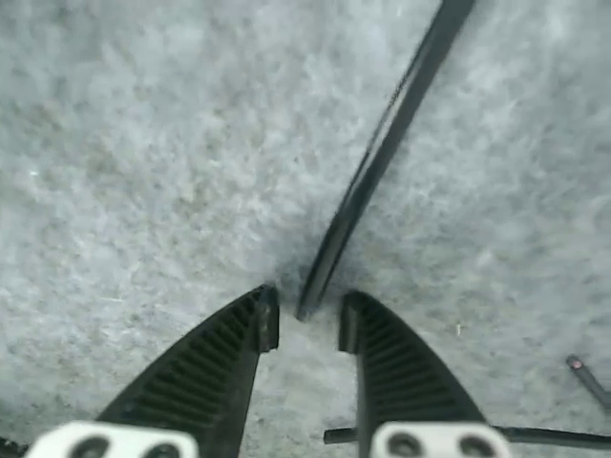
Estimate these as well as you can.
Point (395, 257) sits 12.9 centimeters from the camera.
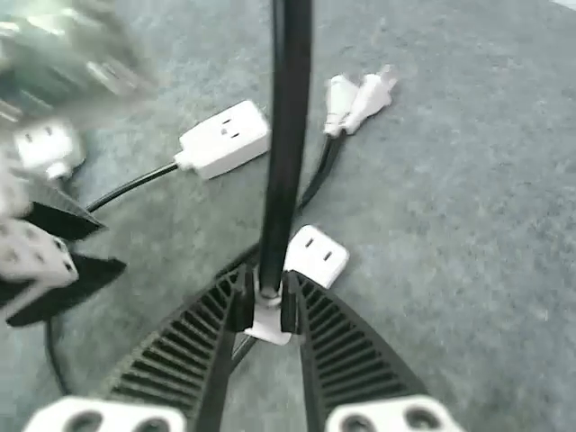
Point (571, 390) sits 19.8 centimeters from the camera.
